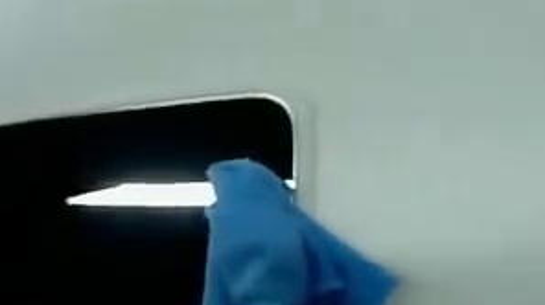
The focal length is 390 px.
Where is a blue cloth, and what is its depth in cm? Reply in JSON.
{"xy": [280, 274], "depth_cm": 10.5}
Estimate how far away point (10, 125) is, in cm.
20.3
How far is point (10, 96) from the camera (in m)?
0.216
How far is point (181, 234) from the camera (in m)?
0.149
